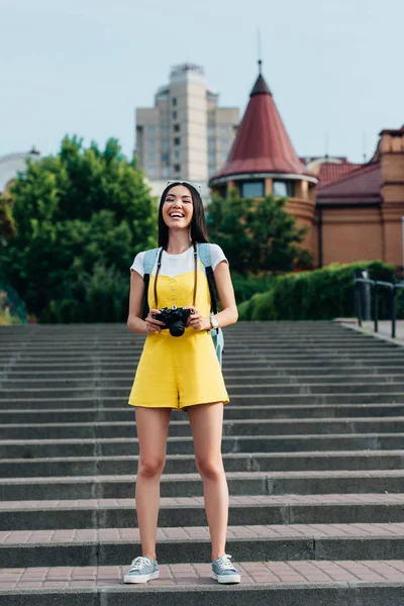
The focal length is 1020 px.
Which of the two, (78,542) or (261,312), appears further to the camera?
(261,312)

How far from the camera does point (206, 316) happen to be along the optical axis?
16.2 feet

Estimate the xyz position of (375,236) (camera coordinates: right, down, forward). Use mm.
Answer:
(8090, -3090, 47812)

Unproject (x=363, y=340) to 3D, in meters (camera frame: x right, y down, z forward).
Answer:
(2.42, 0.57, 15.39)

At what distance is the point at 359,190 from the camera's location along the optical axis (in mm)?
49156

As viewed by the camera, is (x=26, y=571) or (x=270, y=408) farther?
(x=270, y=408)

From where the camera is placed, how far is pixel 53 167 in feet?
149

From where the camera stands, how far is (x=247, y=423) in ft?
30.1

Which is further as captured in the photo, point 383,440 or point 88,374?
point 88,374

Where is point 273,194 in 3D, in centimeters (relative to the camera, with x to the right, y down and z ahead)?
(326, -497, 4684)

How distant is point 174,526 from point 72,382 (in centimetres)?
540

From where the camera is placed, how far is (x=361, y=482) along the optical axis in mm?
7168

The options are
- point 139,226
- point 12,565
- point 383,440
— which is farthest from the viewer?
point 139,226

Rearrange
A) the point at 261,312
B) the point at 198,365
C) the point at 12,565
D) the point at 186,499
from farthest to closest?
the point at 261,312 → the point at 186,499 → the point at 12,565 → the point at 198,365

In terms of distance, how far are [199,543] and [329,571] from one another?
79 centimetres

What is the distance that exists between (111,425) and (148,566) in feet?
14.0

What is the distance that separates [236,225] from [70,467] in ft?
125

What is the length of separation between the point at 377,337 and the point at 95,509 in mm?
9701

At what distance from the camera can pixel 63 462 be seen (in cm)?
792

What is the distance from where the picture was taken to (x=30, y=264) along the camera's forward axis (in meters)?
43.3

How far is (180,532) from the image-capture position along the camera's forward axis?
20.2 feet

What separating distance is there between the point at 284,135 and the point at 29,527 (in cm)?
4428

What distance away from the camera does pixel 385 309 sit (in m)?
22.5
